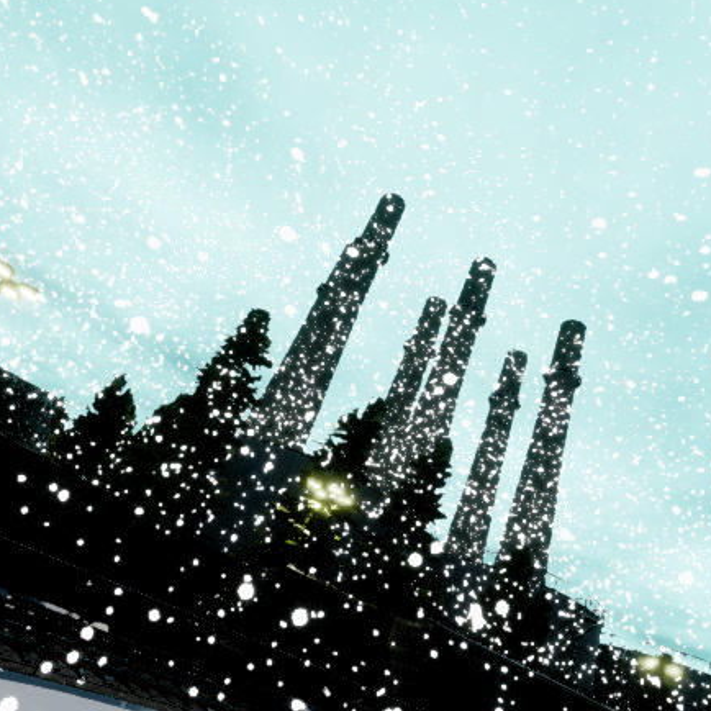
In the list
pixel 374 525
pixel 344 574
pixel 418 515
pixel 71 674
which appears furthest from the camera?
pixel 374 525

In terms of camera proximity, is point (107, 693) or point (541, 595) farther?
point (541, 595)

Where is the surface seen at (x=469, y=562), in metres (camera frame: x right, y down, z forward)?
(9.39, 17.45, 42.42)

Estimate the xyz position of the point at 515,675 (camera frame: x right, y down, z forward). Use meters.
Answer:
(6.06, 12.30, 19.25)

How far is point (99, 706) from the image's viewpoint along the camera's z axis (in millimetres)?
9884

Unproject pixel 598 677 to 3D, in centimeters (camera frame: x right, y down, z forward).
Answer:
(2356, 3157, 4920)

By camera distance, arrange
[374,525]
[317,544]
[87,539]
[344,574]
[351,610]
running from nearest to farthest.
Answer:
1. [87,539]
2. [351,610]
3. [317,544]
4. [344,574]
5. [374,525]

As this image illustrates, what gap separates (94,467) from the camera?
3679cm

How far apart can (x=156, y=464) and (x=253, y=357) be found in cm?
892

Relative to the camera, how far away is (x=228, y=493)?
31574mm

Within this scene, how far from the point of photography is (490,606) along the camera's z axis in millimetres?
36333

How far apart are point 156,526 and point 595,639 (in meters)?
41.1

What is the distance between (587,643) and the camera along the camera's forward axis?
4092 centimetres

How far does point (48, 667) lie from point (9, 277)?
15354mm

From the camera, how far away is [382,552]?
29.7 meters

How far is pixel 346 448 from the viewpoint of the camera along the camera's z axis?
29.2 m

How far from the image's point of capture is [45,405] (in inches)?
1296

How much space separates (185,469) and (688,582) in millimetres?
27908

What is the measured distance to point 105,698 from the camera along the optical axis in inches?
478

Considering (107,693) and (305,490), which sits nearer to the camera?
(107,693)

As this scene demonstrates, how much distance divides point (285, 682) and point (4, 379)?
18523 millimetres

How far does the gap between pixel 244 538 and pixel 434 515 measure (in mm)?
11853
